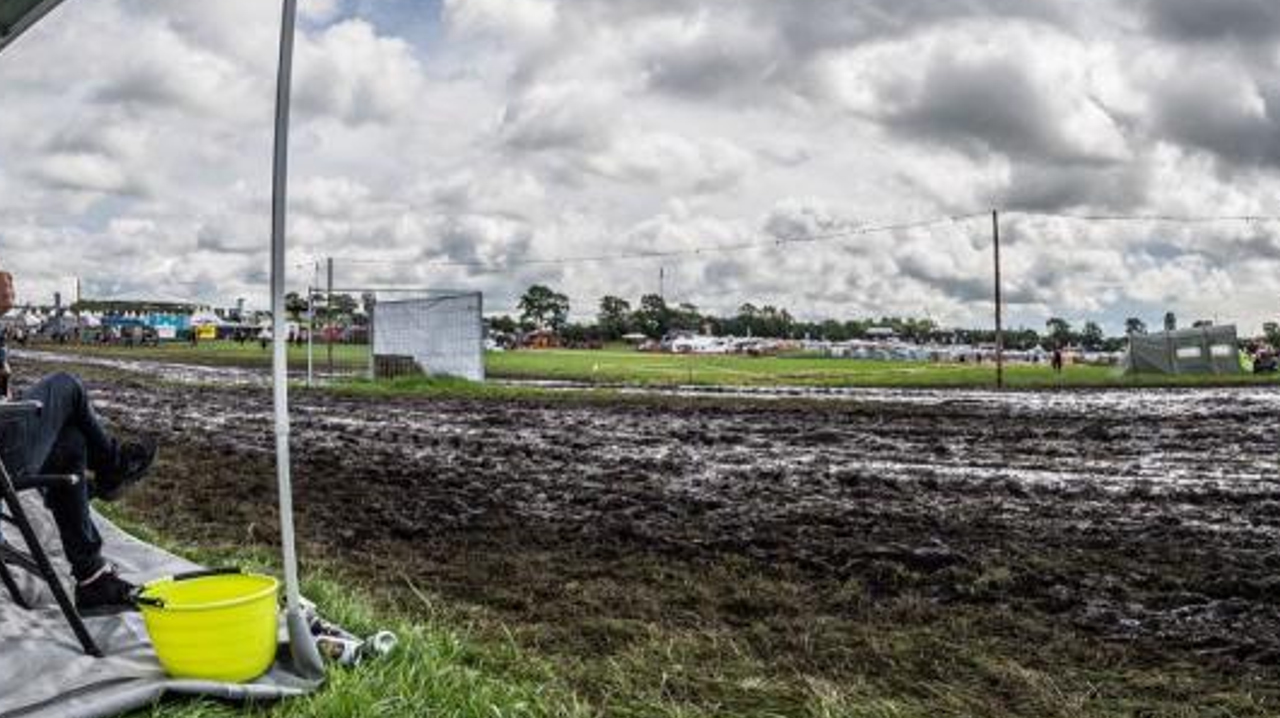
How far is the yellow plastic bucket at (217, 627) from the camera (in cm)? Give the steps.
Edge pixels: (139, 613), (280, 613)
Actual span ≈ 36.3 cm
Span in pixels = 280 − 139 = 141 px
Focal length ≈ 1180 px
Depth = focal length × actual span / span in pixels = 1180 × 36.3 / 141 = 303.8 cm
